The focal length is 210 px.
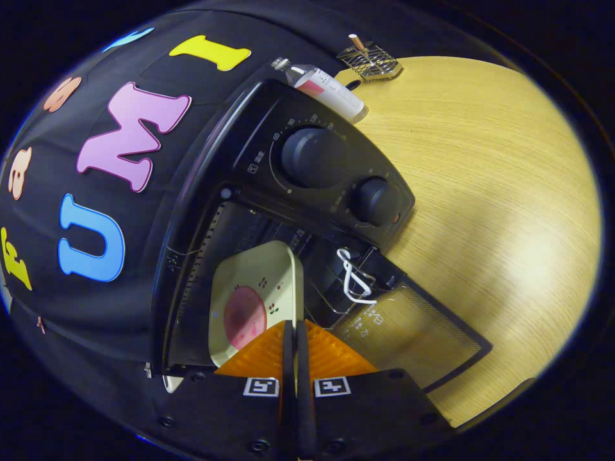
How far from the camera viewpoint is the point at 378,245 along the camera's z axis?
189mm

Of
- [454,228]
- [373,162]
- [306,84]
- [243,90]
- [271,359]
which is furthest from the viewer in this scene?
[243,90]

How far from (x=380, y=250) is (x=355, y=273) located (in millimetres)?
37

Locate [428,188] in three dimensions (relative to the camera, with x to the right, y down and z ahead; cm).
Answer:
(13.6, -5.5, 20.2)

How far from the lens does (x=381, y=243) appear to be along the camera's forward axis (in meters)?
0.190

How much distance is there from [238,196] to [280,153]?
1.33 inches

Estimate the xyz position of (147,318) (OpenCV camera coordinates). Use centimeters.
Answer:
(-65.1, 40.8, 59.5)

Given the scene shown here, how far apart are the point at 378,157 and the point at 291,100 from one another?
0.263 ft

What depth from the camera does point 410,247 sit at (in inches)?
7.84

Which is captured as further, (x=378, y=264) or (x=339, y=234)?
(x=378, y=264)

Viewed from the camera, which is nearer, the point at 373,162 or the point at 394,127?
the point at 373,162

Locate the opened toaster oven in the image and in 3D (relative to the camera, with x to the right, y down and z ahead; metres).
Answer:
(321, 166), at (0.008, -0.039, 0.106)

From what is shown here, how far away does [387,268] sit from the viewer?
169 millimetres

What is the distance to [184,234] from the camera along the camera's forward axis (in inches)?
3.82

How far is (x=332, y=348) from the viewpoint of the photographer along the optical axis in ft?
0.325

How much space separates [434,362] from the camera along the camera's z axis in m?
0.125

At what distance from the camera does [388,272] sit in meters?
0.168

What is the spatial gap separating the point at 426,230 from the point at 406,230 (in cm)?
2.4
